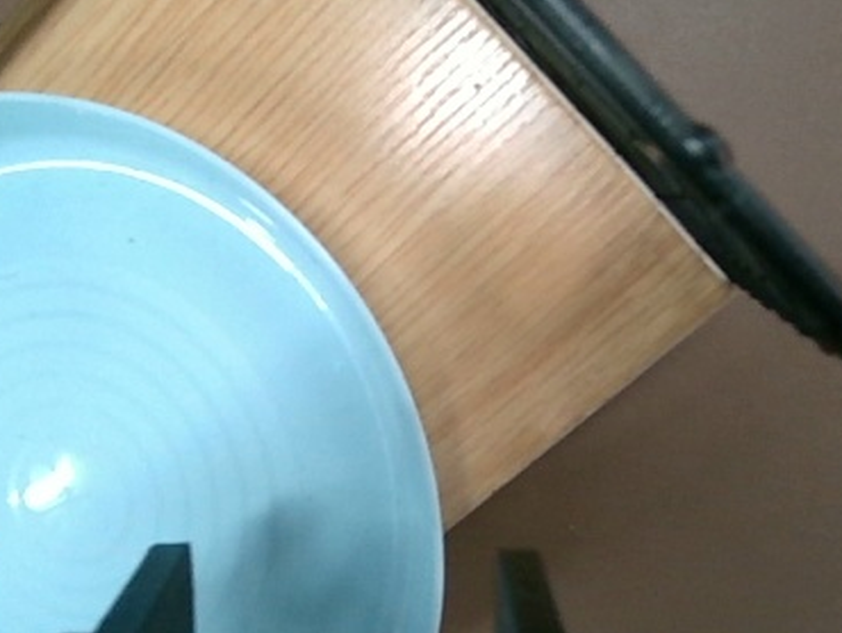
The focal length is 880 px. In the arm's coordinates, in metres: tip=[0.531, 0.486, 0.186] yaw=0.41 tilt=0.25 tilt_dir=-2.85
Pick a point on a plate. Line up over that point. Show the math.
Plate: pixel (21, 344)
Where the gripper would land: (380, 551)
Offset right in the picture ≈ -0.085 m
Offset up in the picture ≈ 0.041 m
Picture right, in the arm's axes = (cos(yaw), sin(yaw)) = (cos(0.41), sin(0.41)) = (0.917, 0.399)
Picture up, in the arm's axes = (-sin(yaw), cos(yaw)) = (-0.399, 0.917)
Move = offset right * picture right + offset up * picture up = -0.085 * (0.917, 0.399) + 0.041 * (-0.399, 0.917) = (-0.094, 0.004) m
Goal = tip + move = (0.531, 0.486) + (-0.094, 0.004) = (0.437, 0.490) m
Distance to move = sqrt((-0.094)^2 + 0.004^2) = 0.094 m
Lined up to begin with (within 0.02 m)? 0.094 >= 0.02, so no
